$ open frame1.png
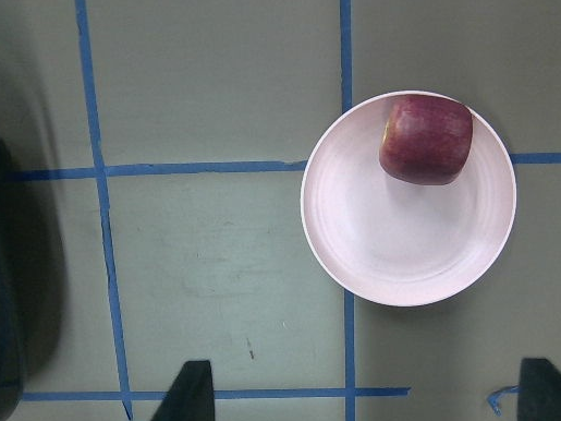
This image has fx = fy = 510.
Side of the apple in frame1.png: right.
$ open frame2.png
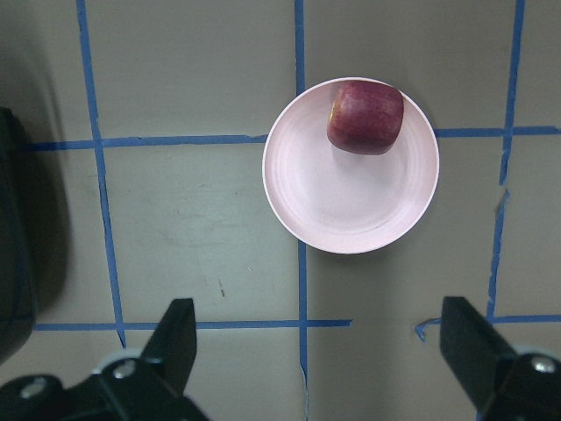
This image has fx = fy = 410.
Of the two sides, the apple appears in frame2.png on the right.
